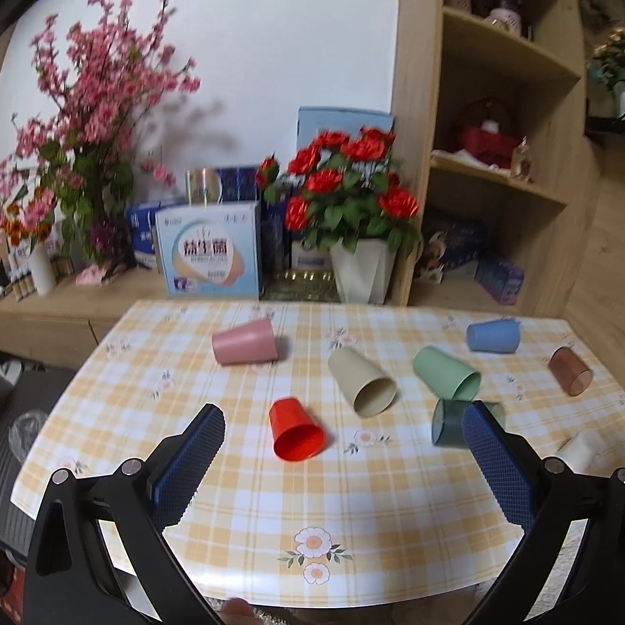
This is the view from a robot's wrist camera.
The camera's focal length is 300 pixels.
Q1. Whats the length of the beige cup seen at (358, 385)
A1. approximately 11.9 centimeters

Q2. The beige cup seen at (358, 385) — how wide is it in reality?
A2. approximately 6.0 centimeters

Q3. Pick the farther one: the red cup seen at (299, 439) or the flower pot seen at (363, 274).
A3. the flower pot

